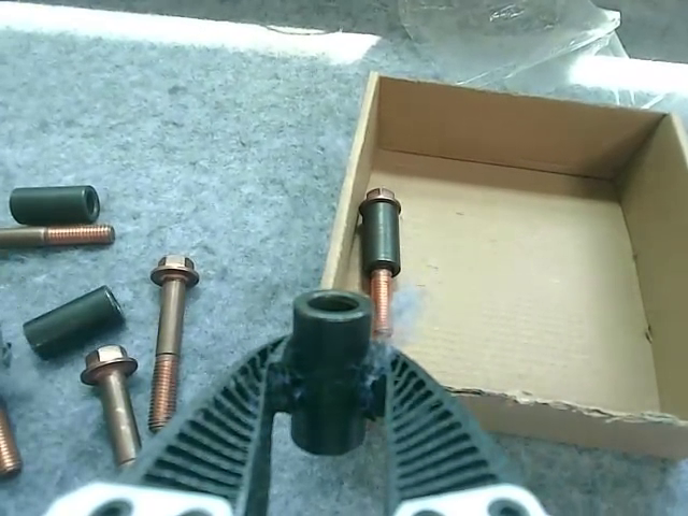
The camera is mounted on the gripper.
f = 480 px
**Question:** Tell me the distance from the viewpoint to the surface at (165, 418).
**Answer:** Approximately 19.0 cm

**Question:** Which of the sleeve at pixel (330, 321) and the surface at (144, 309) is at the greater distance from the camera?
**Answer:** The surface at (144, 309)

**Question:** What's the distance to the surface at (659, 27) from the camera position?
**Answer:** Approximately 37.6 cm

